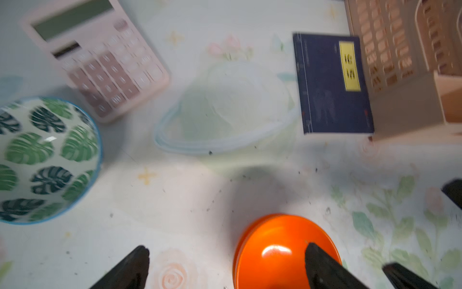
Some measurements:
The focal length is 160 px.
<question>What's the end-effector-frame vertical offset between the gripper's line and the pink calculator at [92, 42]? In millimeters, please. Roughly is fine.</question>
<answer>Up: 116 millimetres.</answer>
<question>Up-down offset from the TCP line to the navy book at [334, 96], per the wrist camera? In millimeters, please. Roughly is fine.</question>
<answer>Up: 43 millimetres.</answer>
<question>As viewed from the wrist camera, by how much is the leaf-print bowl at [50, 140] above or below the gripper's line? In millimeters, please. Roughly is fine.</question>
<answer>Up: 11 millimetres.</answer>
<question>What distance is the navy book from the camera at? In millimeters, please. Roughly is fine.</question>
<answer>292 millimetres.</answer>
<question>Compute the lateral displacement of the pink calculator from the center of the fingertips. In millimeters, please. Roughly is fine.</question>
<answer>Left: 180 millimetres.</answer>
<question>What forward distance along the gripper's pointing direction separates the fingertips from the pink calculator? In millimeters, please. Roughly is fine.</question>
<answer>197 millimetres.</answer>
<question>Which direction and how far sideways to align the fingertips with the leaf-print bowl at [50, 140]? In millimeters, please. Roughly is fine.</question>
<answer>Left: 224 millimetres.</answer>
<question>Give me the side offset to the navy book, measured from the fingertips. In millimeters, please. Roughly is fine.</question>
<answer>Right: 197 millimetres.</answer>
